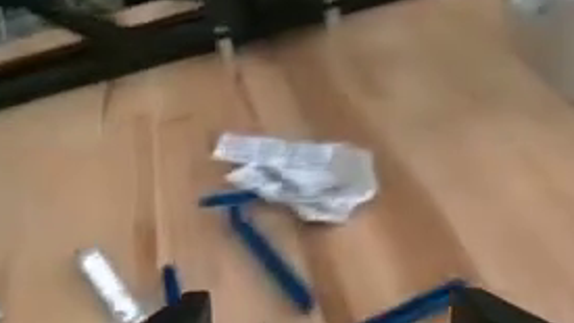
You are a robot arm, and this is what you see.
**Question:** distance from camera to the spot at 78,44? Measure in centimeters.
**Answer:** 68.1

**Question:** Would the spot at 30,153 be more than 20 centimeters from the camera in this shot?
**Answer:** yes

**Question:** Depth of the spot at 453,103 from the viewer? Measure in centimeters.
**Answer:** 50.3

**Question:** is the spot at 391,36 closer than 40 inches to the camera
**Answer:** yes

